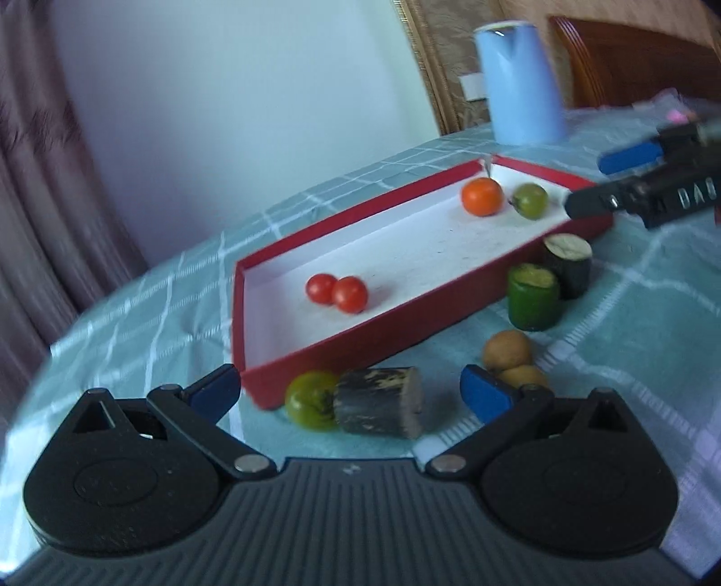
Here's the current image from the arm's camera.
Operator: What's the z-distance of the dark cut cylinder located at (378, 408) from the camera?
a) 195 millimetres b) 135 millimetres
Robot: b)
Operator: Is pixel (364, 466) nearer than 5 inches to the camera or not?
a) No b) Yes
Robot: b)
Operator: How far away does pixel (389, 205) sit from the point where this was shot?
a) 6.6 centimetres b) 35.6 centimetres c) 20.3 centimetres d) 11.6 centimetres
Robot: b)
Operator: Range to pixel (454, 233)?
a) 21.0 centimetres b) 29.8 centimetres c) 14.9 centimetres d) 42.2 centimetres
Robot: b)
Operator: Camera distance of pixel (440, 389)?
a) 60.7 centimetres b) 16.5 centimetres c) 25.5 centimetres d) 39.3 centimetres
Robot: b)
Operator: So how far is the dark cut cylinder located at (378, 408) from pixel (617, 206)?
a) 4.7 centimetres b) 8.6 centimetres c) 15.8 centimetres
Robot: c)
